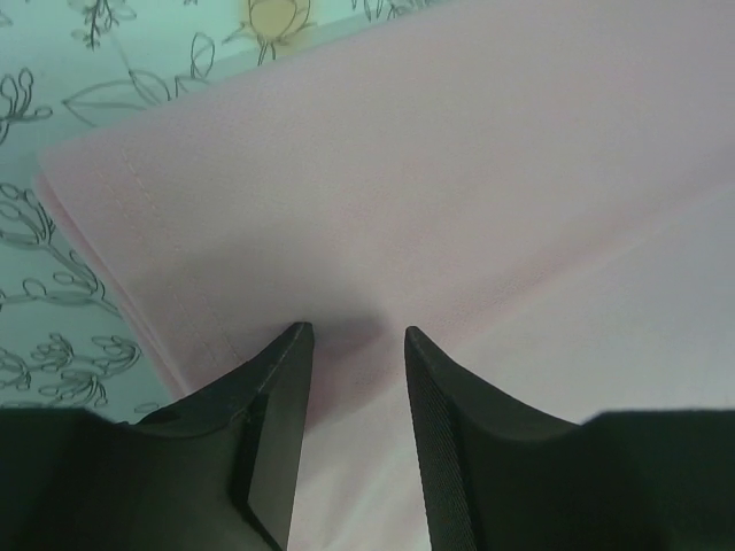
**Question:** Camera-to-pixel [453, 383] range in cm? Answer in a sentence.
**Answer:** The z-distance from the camera to pixel [453, 383] is 9.3cm.

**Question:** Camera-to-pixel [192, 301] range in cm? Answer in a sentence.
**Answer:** The z-distance from the camera to pixel [192, 301] is 13.4cm.

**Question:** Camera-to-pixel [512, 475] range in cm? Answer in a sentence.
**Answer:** The z-distance from the camera to pixel [512, 475] is 5.0cm.

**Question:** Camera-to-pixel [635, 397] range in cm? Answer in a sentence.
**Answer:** The z-distance from the camera to pixel [635, 397] is 23.3cm.

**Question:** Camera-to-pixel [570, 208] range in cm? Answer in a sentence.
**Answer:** The z-distance from the camera to pixel [570, 208] is 17.9cm.

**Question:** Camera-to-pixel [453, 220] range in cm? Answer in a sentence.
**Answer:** The z-distance from the camera to pixel [453, 220] is 15.9cm.

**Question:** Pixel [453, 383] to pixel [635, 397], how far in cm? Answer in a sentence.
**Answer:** Pixel [635, 397] lies at a distance from pixel [453, 383] of about 19.3cm.

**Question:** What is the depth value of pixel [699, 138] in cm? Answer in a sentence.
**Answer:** The depth of pixel [699, 138] is 19.6cm.

